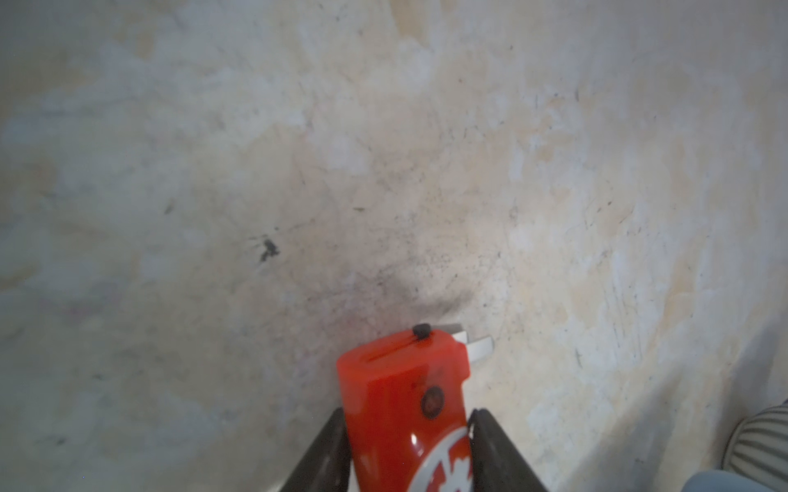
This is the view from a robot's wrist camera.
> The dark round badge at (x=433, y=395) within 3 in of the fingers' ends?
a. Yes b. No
a. Yes
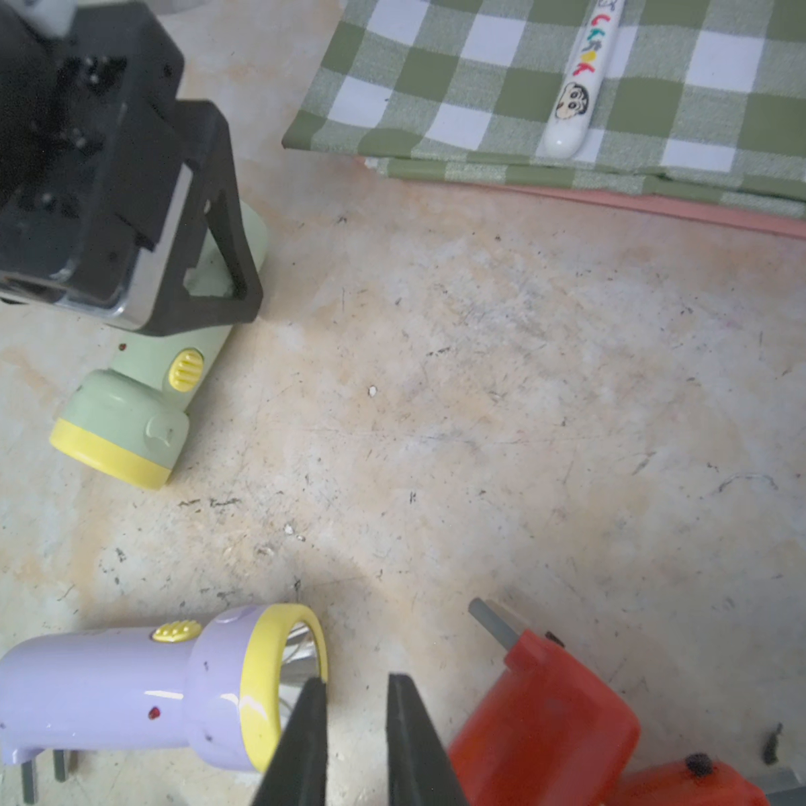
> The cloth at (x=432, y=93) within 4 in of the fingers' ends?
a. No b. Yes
a. No
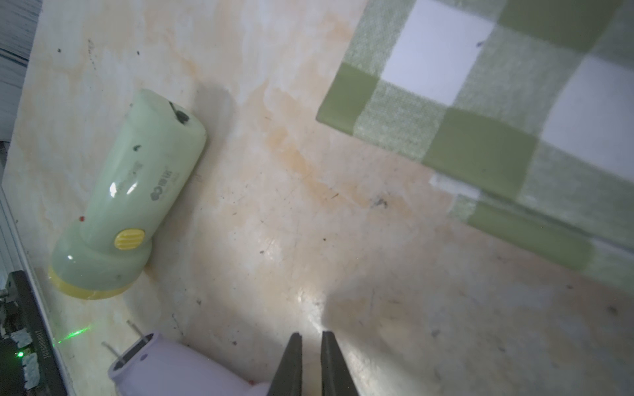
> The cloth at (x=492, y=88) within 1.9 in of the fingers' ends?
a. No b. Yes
a. No
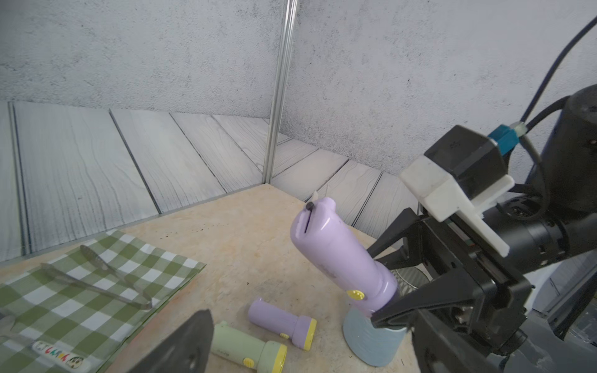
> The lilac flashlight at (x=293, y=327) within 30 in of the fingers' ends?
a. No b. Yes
b. Yes
